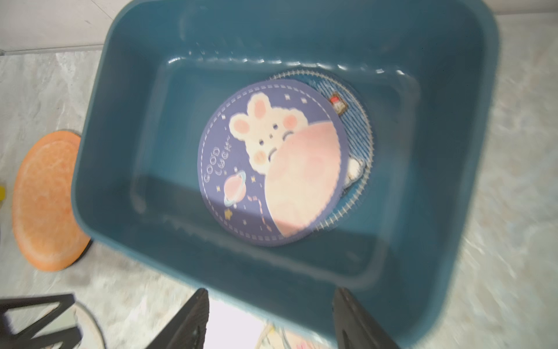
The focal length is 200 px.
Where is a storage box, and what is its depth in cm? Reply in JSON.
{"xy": [211, 271], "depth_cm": 19.1}
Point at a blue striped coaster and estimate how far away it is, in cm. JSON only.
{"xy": [359, 126], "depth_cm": 20.8}
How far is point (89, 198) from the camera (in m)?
0.23
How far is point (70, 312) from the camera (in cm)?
30.5
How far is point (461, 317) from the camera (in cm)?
17.8
